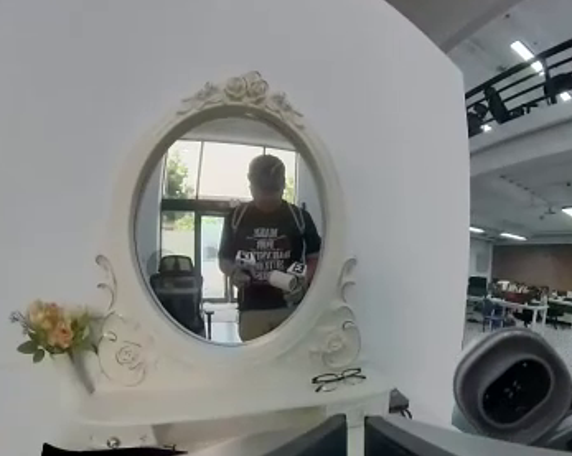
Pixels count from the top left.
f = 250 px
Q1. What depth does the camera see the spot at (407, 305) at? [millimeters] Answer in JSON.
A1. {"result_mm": 649}

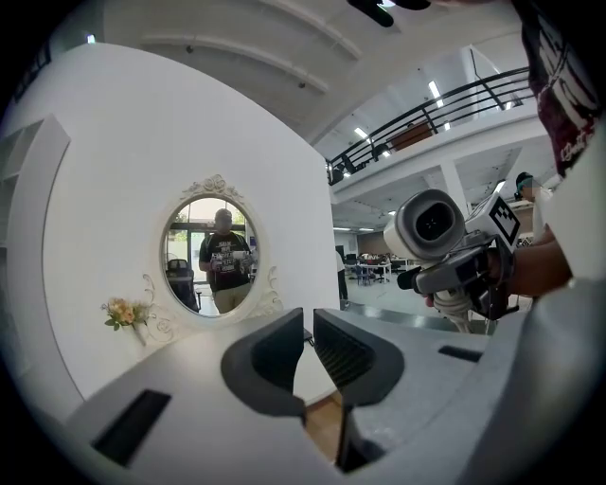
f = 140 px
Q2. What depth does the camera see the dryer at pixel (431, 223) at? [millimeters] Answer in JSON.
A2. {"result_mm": 112}

